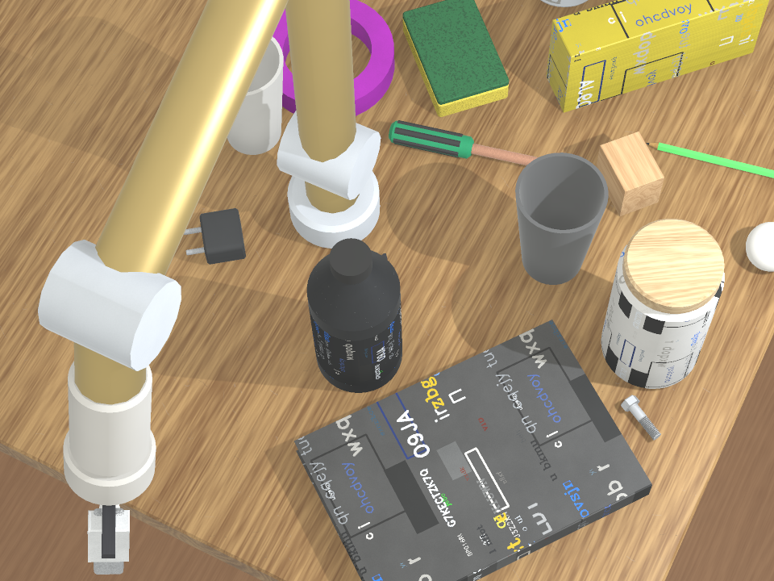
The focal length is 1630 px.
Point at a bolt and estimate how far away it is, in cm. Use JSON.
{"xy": [640, 415], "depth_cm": 125.4}
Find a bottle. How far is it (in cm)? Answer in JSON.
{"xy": [355, 317], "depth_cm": 117.0}
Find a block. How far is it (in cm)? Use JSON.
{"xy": [630, 173], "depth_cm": 131.3}
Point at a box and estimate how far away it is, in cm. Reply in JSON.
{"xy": [645, 44], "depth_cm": 133.7}
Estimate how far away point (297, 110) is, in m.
1.208
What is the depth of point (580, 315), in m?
1.304
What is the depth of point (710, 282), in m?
1.151
